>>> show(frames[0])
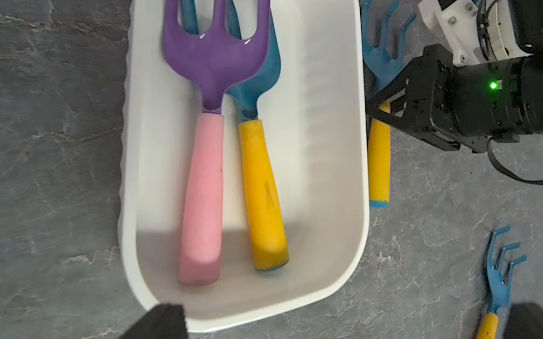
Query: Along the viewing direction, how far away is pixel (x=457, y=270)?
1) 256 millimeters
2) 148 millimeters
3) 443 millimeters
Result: 3
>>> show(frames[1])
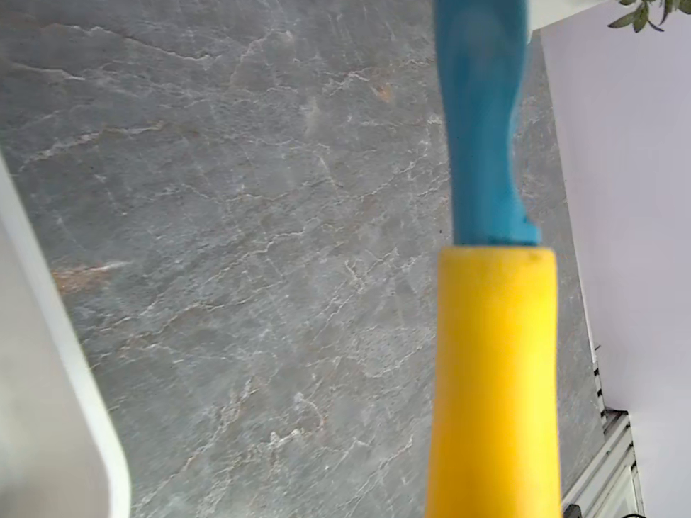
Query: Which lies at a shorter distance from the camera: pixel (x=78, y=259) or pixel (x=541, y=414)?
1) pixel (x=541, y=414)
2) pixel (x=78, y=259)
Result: 1
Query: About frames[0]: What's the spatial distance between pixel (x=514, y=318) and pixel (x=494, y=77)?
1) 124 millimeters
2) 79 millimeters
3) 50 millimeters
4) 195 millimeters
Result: 4
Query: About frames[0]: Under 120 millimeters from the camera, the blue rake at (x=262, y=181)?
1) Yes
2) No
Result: 2
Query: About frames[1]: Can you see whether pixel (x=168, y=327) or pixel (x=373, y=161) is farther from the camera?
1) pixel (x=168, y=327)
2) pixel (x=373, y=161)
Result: 2
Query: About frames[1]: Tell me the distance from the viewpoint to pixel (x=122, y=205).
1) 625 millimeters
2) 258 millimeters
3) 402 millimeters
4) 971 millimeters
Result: 2
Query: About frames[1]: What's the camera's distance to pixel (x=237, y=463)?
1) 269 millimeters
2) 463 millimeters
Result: 1
